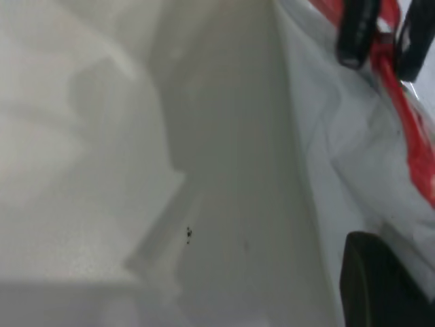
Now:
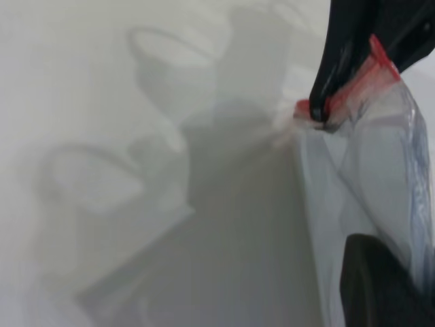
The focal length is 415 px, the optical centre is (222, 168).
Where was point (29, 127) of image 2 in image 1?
out of view
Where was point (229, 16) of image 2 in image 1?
out of view
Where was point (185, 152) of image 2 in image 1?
out of view
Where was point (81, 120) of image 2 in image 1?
out of view
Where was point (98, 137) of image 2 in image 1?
out of view
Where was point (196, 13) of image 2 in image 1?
out of view
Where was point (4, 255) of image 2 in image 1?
out of view
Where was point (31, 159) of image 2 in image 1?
out of view
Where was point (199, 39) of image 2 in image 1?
out of view
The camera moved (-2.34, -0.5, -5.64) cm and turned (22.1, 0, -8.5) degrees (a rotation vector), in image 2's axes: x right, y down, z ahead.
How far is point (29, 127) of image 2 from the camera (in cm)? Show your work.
In image 1: out of view, so can't triangulate
Depth by eye: about 24.7 cm
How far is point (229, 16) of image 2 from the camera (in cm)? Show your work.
In image 1: out of view, so can't triangulate
Depth by eye: about 40.7 cm
